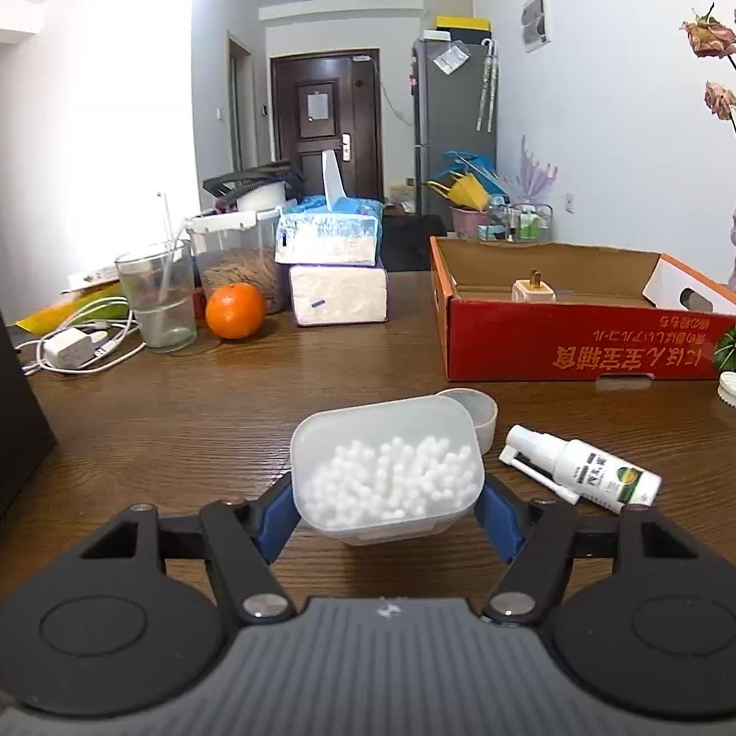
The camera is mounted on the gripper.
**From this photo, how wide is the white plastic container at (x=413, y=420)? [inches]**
roughly 2.3 in

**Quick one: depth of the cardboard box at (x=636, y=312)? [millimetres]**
roughly 290 mm

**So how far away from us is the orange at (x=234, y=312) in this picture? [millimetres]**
roughly 394 mm

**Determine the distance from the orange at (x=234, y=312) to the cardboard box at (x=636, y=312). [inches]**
roughly 14.3 in

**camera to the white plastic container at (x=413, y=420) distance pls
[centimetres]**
roughly 13.4 cm

